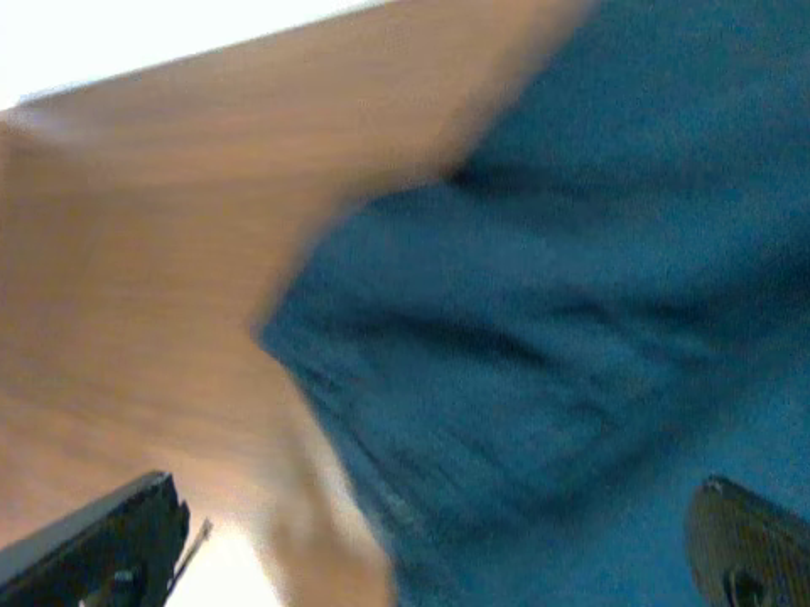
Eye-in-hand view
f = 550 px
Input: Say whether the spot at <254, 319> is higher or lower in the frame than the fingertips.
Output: higher
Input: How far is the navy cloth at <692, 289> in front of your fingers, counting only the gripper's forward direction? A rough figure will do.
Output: 19 centimetres
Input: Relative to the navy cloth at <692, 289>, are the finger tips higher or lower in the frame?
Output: lower
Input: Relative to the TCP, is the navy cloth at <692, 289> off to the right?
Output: yes
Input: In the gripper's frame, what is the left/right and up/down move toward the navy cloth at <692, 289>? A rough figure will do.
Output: 14 centimetres right, then 4 centimetres down
